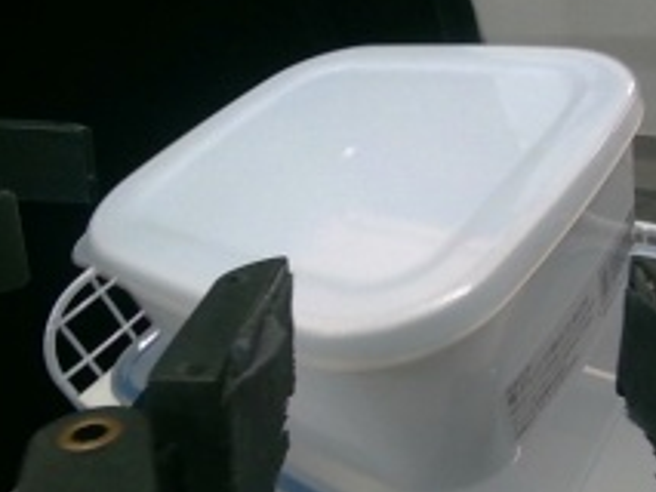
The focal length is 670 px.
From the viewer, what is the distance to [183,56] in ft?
4.400

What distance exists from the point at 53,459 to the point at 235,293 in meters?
0.032

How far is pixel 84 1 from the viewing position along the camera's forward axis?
3.881 ft

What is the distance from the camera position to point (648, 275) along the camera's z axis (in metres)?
0.094

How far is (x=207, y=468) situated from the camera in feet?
0.225

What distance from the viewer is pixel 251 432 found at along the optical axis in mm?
74

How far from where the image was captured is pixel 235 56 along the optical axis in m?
1.422

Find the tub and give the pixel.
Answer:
[368,179]

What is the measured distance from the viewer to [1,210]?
0.516ft

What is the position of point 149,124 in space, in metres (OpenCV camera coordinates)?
(-0.334, -0.230, 1.323)

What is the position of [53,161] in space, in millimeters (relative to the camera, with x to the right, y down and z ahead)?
(-82, -25, 212)

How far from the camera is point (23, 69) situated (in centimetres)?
114.5
